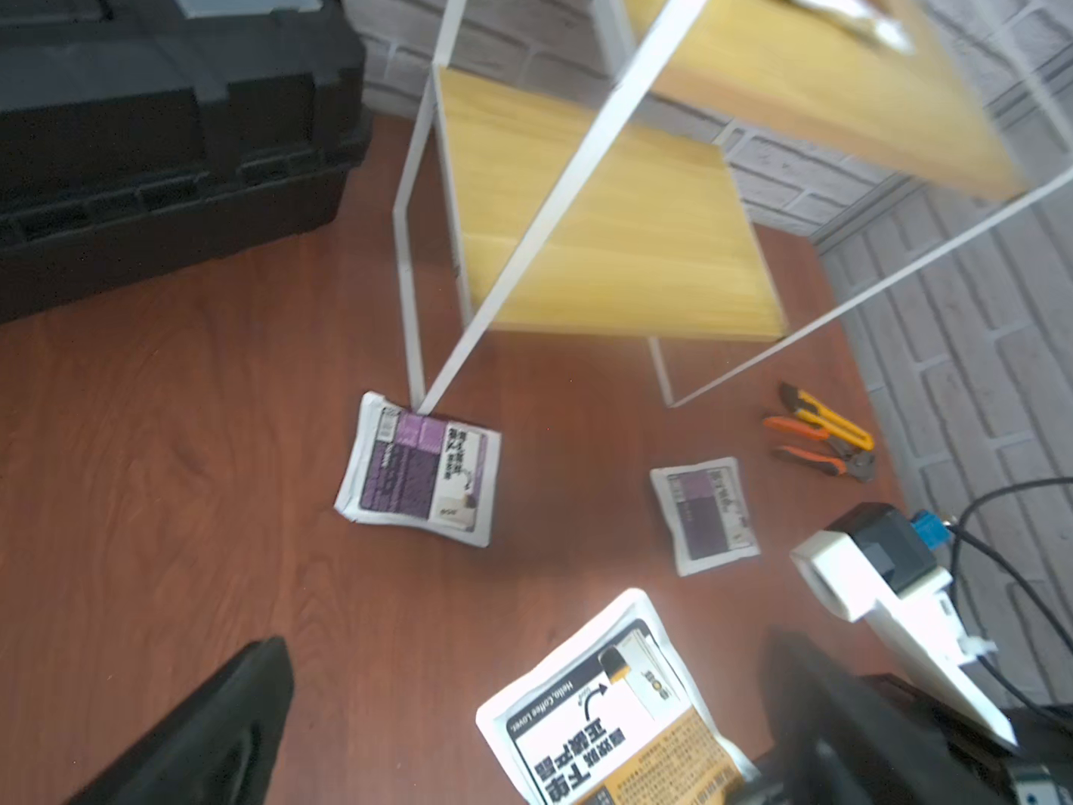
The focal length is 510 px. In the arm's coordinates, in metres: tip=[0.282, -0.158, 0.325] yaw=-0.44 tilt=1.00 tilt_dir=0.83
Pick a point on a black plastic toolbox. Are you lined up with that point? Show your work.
Black plastic toolbox: pixel (65, 138)
Where the gripper would land if lowered vertically: (338, 642)
Error right in the image ≈ -0.183 m
Error up in the image ≈ 0.215 m
Image right, in the arm's axes = (cos(yaw), sin(yaw)) = (cos(-0.44), sin(-0.44)) = (0.905, -0.426)
Image up, in the arm's axes = (-sin(yaw), cos(yaw)) = (0.426, 0.905)
Move = error right · image right + error up · image up = -0.183 · (0.905, -0.426) + 0.215 · (0.426, 0.905) = (-0.074, 0.273) m
Goal = tip + move = (0.282, -0.158) + (-0.074, 0.273) = (0.208, 0.115) m
Distance to move = √((-0.074)² + 0.273²) = 0.283 m
Lined up (within 0.02 m)? 0.283 ≥ 0.02, so no
